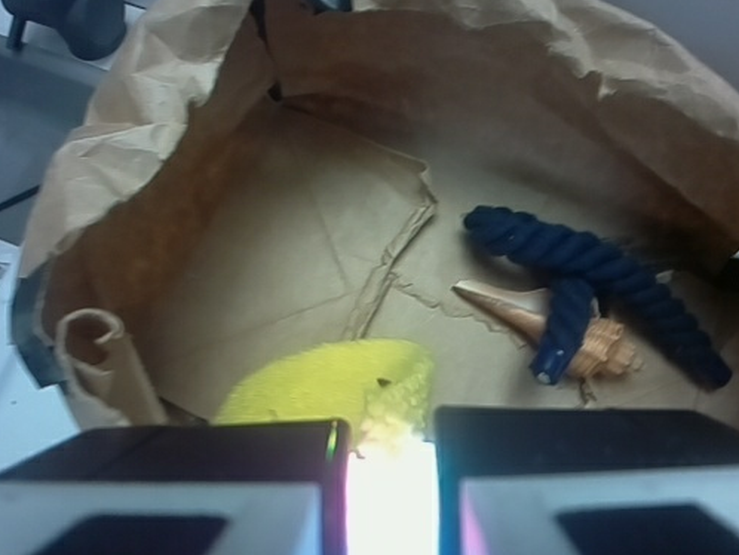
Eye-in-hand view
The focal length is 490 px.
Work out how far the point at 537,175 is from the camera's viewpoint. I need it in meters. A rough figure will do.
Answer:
0.24m
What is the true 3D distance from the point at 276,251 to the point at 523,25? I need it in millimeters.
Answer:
153mm
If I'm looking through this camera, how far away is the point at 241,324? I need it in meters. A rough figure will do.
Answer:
0.24m
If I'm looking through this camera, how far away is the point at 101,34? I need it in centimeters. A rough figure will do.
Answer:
34cm
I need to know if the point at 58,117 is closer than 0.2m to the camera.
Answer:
No
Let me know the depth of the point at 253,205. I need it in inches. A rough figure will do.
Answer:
10in
